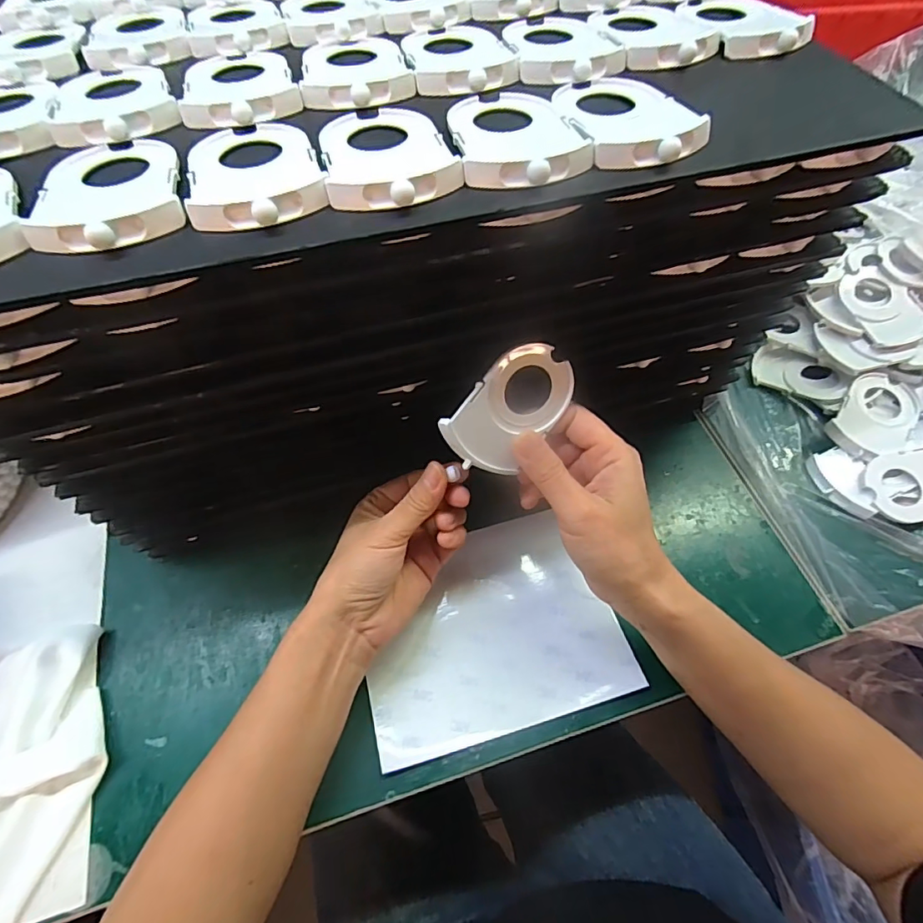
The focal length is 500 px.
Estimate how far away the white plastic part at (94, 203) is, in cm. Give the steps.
Edges: (21, 221), (179, 195)
Physical size ≈ 7.0 cm
Size in pixels = √((179 - 21)² + (221 - 195)²) = 160 px
Distance from the camera = focal length × physical size / size in pixels = 500 × 7.0 / 160 = 21.9 cm
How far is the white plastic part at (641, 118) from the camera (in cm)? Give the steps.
Edges: (575, 128), (708, 115)
Physical size ≈ 6.5 cm
Size in pixels = √((708 - 575)² + (128 - 115)²) = 134 px
Distance from the camera = focal length × physical size / size in pixels = 500 × 6.5 / 134 = 24.3 cm
